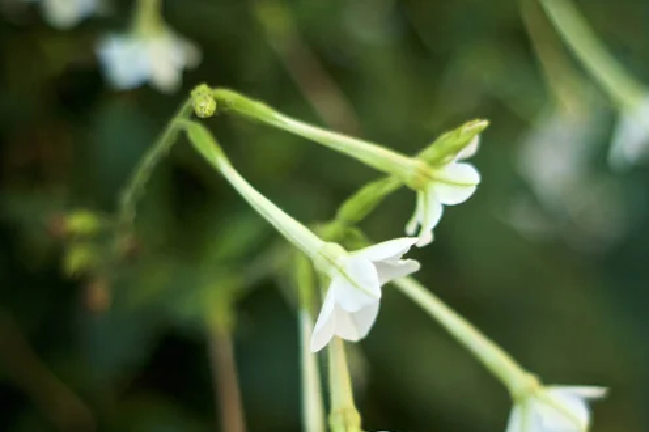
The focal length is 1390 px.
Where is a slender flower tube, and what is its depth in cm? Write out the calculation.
Location: (415, 173)
Edges: (200, 92), (475, 189)
Size in the image = √((475 - 200)² + (189 - 92)²) = 292 px
True size ≈ 6.9 cm
Depth = focal length × true size / size in the image = 1390 × 6.9 / 292 = 32.8 cm
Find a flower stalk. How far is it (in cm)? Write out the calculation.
Location: (473, 339)
Edges: (398, 279), (534, 390)
Size in the image = √((534 - 398)² + (390 - 279)²) = 176 px
True size ≈ 4.7 cm
Depth = focal length × true size / size in the image = 1390 × 4.7 / 176 = 37.1 cm
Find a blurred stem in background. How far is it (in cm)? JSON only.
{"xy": [228, 392], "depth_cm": 43.2}
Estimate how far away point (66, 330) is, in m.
0.45
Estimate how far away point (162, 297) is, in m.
0.43
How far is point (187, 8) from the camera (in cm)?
45.0
